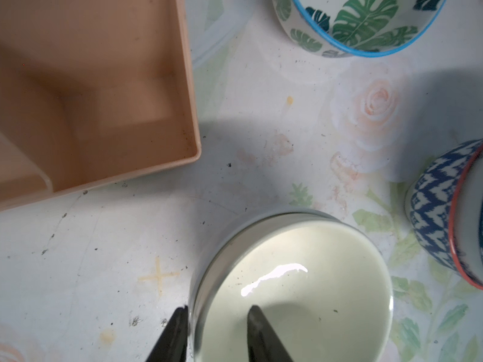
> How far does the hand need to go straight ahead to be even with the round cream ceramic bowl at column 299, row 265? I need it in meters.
0.040 meters.
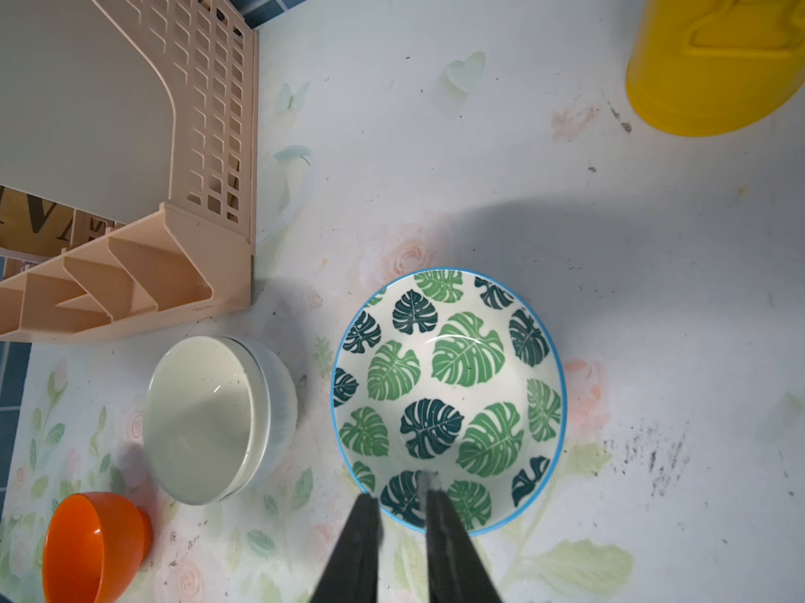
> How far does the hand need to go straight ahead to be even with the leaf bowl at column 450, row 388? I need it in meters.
0.114 meters.
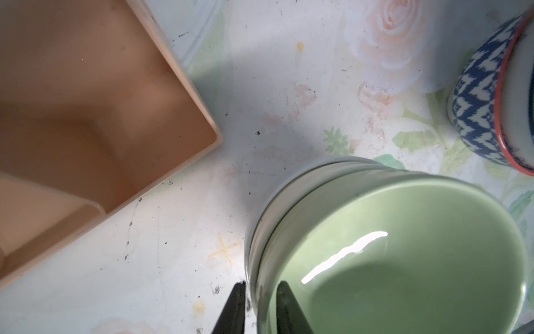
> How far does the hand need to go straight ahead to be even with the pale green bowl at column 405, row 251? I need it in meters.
0.020 meters.
